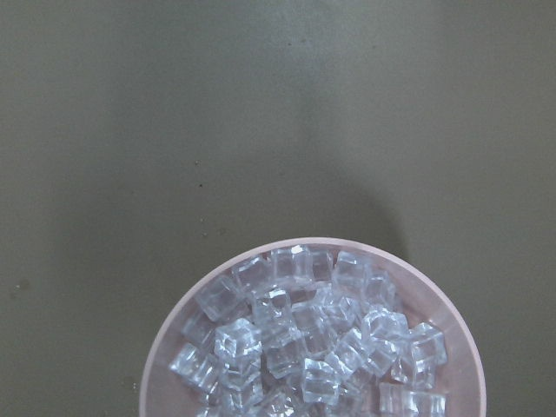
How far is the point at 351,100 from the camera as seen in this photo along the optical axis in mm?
318

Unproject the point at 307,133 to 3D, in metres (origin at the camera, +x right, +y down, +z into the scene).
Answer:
(0.022, -0.059, 0.319)

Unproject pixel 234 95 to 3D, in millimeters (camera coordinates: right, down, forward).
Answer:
(-35, -88, 316)

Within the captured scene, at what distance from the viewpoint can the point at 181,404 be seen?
0.27m

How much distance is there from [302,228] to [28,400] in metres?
0.26

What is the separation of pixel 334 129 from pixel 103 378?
0.901ft

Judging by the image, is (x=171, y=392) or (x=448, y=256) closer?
(x=171, y=392)

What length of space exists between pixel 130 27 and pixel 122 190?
12.7 centimetres

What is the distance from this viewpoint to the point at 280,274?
25.2 cm

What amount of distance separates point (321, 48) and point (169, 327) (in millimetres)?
232

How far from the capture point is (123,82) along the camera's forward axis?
314 millimetres

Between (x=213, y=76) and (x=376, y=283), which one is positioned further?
(x=213, y=76)

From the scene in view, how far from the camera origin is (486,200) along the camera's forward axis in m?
0.33

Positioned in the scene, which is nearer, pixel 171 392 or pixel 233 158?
pixel 171 392

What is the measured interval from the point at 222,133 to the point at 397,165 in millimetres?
141

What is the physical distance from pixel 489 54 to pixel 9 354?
1.489ft

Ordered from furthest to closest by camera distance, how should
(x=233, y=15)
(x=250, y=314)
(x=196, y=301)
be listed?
(x=233, y=15) > (x=250, y=314) > (x=196, y=301)

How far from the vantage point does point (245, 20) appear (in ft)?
1.03

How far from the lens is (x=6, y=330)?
323 mm

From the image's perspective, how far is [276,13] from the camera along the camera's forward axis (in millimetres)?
313

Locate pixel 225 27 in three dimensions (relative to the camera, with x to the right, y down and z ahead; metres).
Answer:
(-0.042, -0.140, 0.313)

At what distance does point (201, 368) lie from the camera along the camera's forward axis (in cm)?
26.6

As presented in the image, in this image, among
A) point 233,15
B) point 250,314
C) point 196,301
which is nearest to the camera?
point 196,301
